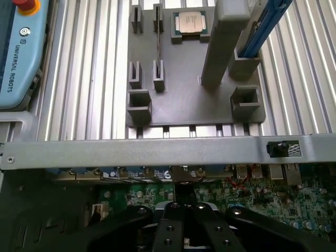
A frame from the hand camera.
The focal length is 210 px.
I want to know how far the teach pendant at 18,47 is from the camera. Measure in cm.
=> 31.0 cm.
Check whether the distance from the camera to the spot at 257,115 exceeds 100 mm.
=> Yes.
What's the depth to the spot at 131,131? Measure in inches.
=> 12.2 in.
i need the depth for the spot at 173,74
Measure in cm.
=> 32.8 cm.
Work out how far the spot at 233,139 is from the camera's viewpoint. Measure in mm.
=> 124 mm.
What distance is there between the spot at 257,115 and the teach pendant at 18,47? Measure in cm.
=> 37.4 cm.
